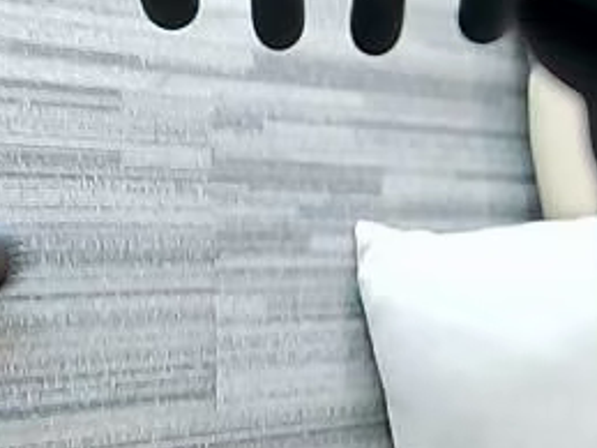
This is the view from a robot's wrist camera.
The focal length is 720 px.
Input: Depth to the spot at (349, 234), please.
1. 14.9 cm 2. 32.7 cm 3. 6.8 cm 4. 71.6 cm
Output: 4.
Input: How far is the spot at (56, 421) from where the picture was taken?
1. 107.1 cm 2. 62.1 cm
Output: 2.
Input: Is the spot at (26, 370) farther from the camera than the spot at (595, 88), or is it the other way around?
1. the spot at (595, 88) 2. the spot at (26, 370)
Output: 2.
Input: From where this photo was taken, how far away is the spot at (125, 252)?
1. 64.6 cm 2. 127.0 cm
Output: 1.
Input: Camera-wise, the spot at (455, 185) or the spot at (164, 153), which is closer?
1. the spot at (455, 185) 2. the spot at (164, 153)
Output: 2.
